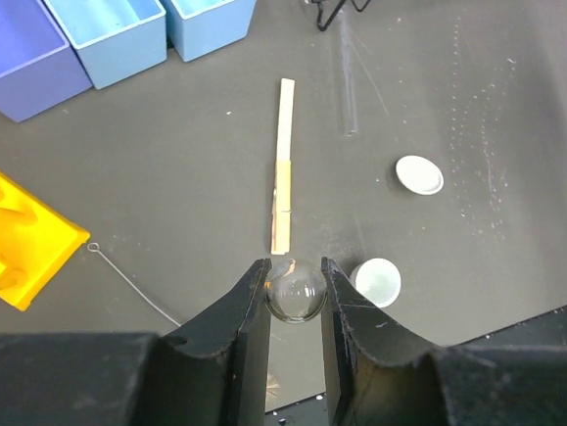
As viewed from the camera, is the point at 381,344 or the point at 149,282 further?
the point at 149,282

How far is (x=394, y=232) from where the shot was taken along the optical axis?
40.4 cm

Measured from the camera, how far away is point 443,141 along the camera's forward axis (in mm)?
436

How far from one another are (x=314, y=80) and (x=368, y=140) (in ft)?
0.281

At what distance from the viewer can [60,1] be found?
35.2cm

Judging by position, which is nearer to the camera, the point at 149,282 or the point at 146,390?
the point at 146,390

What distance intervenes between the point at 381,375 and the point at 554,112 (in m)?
0.574

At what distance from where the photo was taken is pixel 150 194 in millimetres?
350

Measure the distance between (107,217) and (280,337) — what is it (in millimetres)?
191

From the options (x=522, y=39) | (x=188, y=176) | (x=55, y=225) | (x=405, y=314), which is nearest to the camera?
(x=55, y=225)

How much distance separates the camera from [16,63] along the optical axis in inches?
13.20

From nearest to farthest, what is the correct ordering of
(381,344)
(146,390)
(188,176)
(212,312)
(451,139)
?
(146,390), (381,344), (212,312), (188,176), (451,139)

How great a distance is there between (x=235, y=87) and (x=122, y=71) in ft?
0.339

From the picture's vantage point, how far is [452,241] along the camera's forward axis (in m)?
0.420

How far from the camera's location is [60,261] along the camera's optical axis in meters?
0.317

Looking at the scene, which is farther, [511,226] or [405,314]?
[511,226]

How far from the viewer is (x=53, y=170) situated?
1.095ft

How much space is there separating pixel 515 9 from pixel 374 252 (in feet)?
1.264

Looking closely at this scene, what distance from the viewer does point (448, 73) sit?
1.481ft

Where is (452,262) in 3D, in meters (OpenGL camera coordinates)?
(0.187, -0.055, -0.416)

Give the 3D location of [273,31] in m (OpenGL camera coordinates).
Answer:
(-0.010, 0.190, -0.404)

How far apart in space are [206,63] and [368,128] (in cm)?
18.1

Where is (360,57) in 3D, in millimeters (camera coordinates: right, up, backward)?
(86, 173, -425)
